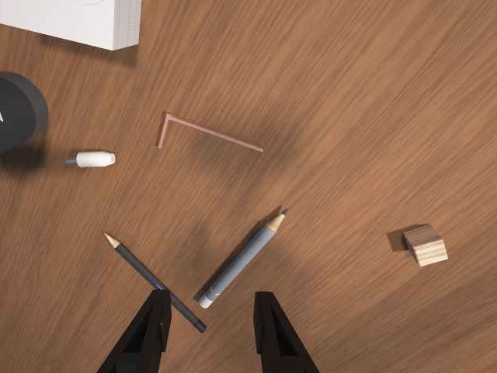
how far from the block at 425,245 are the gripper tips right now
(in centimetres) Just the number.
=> 17.9
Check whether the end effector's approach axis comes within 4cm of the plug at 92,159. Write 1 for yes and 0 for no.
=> 0
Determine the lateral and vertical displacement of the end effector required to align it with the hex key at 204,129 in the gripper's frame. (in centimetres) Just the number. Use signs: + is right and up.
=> -0.8, +3.7
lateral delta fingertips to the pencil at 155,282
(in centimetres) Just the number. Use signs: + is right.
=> -5.6
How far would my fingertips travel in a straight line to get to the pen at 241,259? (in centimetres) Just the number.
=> 14.0
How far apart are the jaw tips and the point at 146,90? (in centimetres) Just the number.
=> 14.8
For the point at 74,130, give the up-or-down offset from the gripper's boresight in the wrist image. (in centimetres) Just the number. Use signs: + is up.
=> +3.3
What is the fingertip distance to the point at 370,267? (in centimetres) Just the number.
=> 19.0
